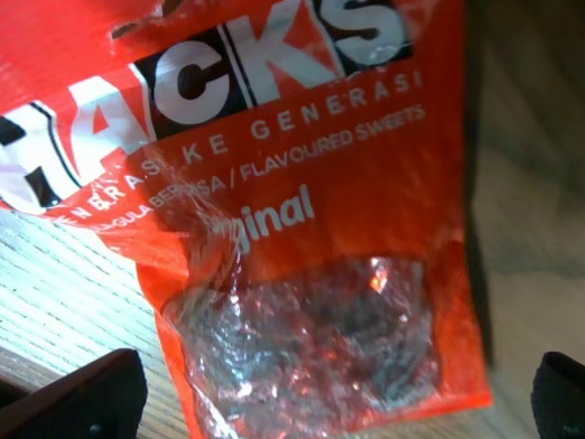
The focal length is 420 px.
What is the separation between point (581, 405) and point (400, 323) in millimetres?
47

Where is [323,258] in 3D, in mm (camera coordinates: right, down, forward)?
(7, 9, 98)

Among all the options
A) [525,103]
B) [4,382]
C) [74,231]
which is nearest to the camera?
[525,103]

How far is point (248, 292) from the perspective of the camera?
0.337ft

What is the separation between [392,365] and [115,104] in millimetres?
94

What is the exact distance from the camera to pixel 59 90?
0.084 metres

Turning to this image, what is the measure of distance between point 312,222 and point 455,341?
67 millimetres

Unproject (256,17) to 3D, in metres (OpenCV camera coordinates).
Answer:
(-0.006, -0.036, 0.077)

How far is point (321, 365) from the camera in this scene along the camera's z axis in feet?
0.377

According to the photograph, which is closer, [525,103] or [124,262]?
[525,103]

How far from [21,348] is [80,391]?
0.112 metres

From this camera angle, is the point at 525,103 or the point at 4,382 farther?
the point at 4,382

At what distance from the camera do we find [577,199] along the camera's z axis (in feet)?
0.385

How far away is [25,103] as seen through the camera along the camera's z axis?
85mm

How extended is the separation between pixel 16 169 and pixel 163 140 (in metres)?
0.030

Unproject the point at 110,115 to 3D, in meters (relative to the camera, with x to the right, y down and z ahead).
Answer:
(-0.034, -0.019, 0.083)

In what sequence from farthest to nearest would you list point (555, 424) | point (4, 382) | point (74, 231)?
point (4, 382) > point (74, 231) > point (555, 424)

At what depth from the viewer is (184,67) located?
0.264ft

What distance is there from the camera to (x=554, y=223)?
122mm

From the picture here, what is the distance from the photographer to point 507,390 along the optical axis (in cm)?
16.4

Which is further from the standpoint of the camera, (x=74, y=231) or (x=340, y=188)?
(x=74, y=231)

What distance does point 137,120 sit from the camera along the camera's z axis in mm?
82

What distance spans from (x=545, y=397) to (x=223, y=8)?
101mm
